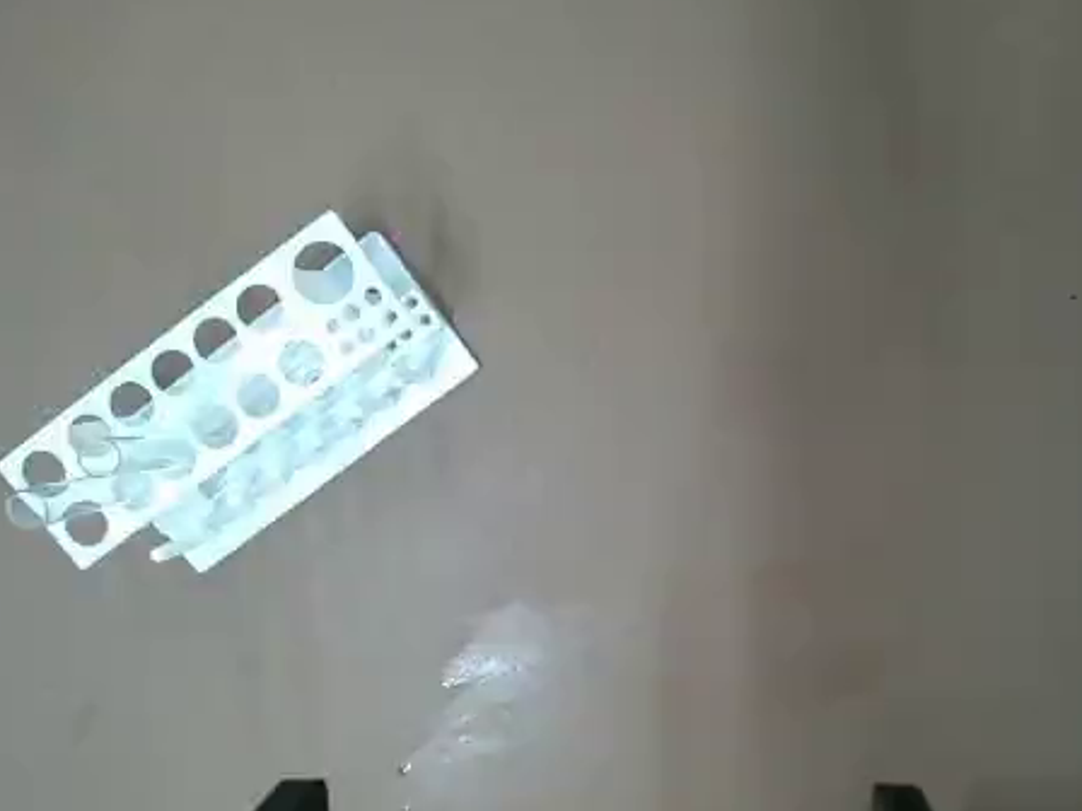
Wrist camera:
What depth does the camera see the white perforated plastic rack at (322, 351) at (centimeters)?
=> 47.1 cm
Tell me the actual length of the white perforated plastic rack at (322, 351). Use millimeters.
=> 236 mm
